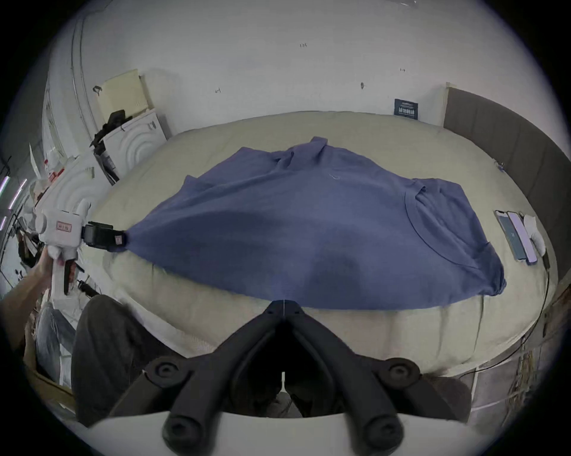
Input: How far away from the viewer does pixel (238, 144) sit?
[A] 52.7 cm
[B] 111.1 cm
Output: A
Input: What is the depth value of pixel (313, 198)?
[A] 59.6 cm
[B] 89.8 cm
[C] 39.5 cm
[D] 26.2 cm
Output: D
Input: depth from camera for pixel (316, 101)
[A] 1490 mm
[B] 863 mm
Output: B
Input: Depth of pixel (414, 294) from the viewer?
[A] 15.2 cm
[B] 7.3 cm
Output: A
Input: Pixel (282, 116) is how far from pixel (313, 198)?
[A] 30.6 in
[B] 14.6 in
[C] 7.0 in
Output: A
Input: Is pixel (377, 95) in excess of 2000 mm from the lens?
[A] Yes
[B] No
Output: B
